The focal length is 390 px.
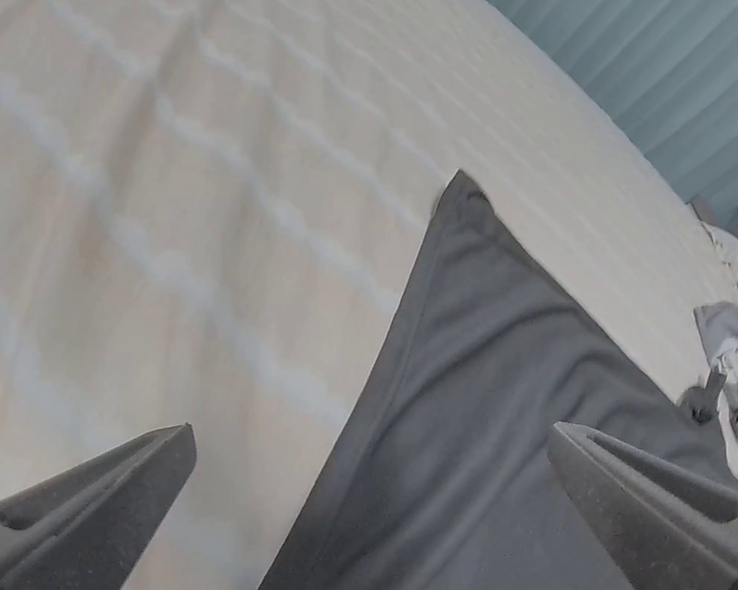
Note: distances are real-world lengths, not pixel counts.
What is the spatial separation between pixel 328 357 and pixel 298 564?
0.317 feet

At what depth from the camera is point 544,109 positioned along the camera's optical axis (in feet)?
2.077

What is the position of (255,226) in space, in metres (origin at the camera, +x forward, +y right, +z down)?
(0.206, -0.063, -0.037)

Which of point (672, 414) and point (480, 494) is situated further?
point (672, 414)

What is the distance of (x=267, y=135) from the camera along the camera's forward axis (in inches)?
9.43

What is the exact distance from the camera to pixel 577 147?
63.2cm

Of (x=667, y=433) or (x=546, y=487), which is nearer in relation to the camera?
(x=546, y=487)

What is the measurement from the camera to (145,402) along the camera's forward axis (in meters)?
0.141

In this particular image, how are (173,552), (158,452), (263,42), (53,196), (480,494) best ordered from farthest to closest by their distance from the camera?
(263,42) > (480,494) > (53,196) > (173,552) > (158,452)

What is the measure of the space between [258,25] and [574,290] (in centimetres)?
39.8

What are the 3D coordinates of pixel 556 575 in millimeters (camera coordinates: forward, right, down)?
(196, 113, 174)

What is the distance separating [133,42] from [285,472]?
286 mm

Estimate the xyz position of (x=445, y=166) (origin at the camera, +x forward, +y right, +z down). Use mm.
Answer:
(340, 72, -118)

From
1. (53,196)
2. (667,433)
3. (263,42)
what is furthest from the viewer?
(667,433)

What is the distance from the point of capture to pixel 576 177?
0.536 meters

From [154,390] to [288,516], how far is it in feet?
0.253

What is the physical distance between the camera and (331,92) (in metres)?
0.301

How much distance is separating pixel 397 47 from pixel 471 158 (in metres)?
0.184

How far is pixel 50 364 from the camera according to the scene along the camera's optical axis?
0.407ft

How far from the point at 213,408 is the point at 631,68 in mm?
1748

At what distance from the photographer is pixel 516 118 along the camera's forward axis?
0.518 metres

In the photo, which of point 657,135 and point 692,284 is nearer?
point 692,284

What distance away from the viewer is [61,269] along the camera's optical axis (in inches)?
5.42
